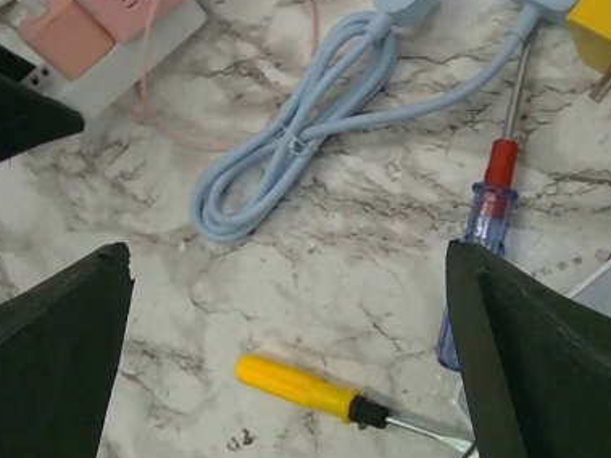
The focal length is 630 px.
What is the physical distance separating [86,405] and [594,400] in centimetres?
9.1

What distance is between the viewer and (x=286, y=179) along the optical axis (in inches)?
15.02

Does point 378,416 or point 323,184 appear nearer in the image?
point 378,416

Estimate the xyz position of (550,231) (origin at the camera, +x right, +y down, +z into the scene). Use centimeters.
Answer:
(12.5, 0.1, 32.2)

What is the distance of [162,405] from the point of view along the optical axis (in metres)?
0.433

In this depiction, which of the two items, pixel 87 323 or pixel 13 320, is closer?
pixel 13 320

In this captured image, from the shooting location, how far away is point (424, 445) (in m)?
0.341

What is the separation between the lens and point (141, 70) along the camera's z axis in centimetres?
43.3

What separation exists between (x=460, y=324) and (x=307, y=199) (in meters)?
0.264

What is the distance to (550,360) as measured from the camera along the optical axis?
8.6 cm

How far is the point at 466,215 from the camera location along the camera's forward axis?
34.5 centimetres

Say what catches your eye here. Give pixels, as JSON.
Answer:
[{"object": "coiled blue cable", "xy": [297, 129]}]

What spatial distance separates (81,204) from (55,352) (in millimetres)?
417

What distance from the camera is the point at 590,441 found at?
0.075 m

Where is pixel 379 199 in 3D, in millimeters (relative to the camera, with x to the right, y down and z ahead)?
(44, -18, 372)

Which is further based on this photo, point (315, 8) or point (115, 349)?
point (315, 8)

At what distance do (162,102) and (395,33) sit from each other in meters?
0.189

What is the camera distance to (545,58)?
0.333m
